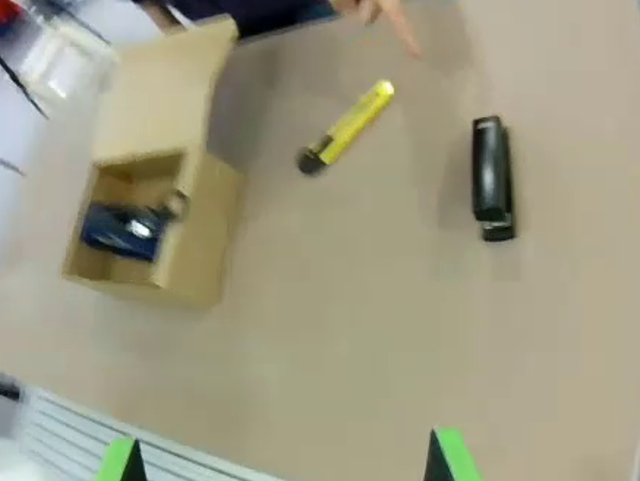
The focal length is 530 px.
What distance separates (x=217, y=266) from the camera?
0.65m

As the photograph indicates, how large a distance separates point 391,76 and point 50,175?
744mm

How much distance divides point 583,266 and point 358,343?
235 millimetres

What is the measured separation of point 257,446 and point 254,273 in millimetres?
203

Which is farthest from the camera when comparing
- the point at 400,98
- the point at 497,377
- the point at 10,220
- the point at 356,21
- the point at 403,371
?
the point at 10,220

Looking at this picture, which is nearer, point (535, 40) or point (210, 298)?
point (535, 40)

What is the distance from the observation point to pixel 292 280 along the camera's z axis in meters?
0.60

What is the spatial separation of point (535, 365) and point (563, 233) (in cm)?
12.4

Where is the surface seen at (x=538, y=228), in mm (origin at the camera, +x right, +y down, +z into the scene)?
(207, -15, 474)

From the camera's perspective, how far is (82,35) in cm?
269.5

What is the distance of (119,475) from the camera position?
4.28 inches

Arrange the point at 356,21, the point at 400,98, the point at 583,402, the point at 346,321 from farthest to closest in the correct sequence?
the point at 356,21 → the point at 400,98 → the point at 346,321 → the point at 583,402

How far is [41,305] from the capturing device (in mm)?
856

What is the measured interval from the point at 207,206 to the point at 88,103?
0.57 metres

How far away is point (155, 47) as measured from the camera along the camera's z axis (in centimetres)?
74.5

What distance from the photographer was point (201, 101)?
64.7 centimetres

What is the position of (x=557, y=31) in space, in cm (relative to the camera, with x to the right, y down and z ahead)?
(26.7, -23.8, 52.5)

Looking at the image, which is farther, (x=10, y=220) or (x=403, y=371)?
(x=10, y=220)

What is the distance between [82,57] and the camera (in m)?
2.73

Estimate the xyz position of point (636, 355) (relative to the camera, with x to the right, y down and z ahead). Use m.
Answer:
(0.274, 0.091, 0.392)

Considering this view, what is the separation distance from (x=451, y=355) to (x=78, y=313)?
60.3cm

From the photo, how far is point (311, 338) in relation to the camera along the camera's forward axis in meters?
0.56

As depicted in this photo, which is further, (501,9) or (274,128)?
(274,128)
